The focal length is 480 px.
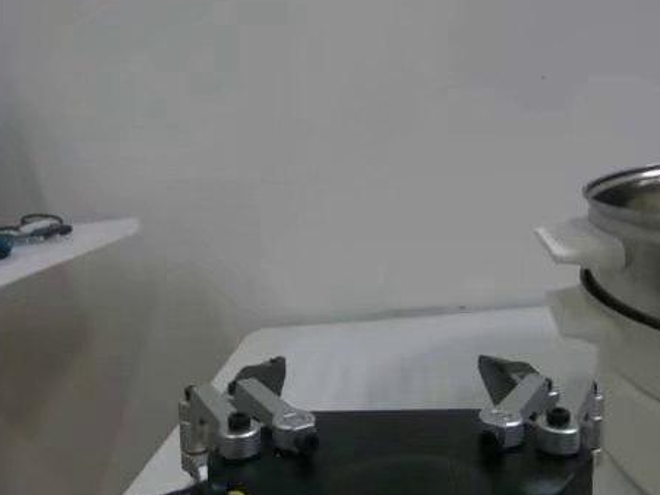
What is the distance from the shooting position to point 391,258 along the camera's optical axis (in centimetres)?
73.1

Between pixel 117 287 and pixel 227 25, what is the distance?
0.462m

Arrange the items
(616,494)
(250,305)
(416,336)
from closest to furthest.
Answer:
(616,494) < (416,336) < (250,305)

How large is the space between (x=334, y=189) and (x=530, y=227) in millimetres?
293

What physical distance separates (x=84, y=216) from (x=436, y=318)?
0.596m

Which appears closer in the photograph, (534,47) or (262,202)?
(534,47)

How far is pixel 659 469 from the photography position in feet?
0.998

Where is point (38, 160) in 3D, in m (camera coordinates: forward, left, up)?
(0.806, 0.472, 0.141)

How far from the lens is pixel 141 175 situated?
0.778 metres

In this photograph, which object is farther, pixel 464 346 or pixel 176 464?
pixel 464 346

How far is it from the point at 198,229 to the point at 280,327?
0.669 feet

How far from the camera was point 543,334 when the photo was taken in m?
0.613

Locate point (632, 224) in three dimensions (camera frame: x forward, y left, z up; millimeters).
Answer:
(289, -190, 14)

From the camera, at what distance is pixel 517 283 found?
2.310ft

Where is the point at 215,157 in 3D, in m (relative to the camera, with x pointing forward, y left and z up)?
(0.748, 0.174, 0.137)

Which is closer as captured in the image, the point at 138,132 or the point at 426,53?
the point at 426,53

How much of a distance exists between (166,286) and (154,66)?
0.345m

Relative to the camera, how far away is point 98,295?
0.846m

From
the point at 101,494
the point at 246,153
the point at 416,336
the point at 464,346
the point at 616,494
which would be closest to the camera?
the point at 616,494

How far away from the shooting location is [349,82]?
2.238 ft

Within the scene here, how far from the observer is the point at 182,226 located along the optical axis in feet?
2.577

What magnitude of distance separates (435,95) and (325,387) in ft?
1.366

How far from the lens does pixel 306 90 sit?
69.6 cm
